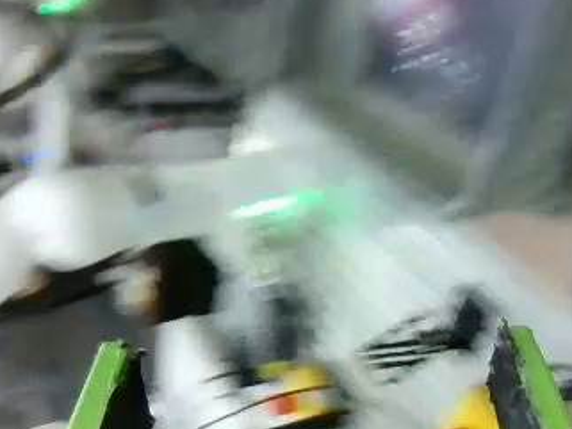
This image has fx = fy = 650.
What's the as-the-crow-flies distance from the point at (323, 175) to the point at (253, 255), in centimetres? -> 17.9 cm
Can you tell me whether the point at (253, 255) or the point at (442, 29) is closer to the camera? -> the point at (442, 29)
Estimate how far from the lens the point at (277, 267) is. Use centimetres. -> 101.8 cm
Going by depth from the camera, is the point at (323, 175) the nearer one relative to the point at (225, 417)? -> yes
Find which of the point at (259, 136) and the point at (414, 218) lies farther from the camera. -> the point at (259, 136)
